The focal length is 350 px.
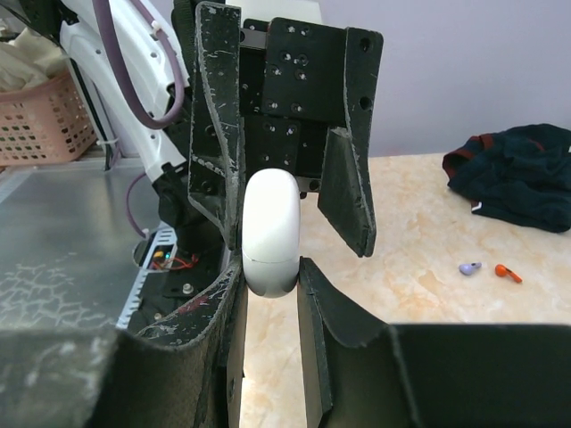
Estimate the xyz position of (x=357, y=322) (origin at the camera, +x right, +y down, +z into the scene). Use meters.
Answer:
(0.017, 0.024, 0.081)

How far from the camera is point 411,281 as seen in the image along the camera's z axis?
17.96 inches

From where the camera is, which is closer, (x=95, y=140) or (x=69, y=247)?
(x=69, y=247)

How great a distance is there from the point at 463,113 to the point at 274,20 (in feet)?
2.193

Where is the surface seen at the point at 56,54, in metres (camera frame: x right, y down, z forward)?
(-0.443, -0.314, 0.669)

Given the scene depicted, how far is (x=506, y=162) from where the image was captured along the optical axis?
0.553m

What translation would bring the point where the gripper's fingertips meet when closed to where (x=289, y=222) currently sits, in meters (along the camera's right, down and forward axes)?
(0.005, -0.018, -0.032)

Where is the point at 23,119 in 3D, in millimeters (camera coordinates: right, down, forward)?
(-519, -194, 685)

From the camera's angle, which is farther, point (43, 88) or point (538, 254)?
point (43, 88)

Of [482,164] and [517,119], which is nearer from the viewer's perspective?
[482,164]

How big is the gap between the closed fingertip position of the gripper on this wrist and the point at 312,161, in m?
0.087

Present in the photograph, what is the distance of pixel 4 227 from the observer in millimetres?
603

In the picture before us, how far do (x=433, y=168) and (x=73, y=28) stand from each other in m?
0.594

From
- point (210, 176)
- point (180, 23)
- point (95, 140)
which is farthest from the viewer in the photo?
point (95, 140)

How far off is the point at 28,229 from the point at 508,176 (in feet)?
2.615

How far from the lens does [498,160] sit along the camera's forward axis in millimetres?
566

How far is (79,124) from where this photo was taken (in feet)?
2.538

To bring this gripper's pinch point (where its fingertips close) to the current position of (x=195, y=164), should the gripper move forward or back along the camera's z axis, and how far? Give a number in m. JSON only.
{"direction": "forward", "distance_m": 0.040}

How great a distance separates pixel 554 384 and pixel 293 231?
8.9cm

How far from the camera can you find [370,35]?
181mm

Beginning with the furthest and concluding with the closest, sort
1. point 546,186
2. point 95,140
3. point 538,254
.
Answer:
point 95,140, point 546,186, point 538,254

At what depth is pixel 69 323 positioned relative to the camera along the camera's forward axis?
0.436m

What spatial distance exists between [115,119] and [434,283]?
0.681 metres

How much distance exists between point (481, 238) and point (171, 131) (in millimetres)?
445

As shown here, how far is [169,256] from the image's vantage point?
1.708 ft

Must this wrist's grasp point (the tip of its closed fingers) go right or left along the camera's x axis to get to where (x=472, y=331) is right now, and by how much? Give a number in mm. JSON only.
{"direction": "right", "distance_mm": 22}

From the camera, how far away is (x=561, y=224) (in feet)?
1.601
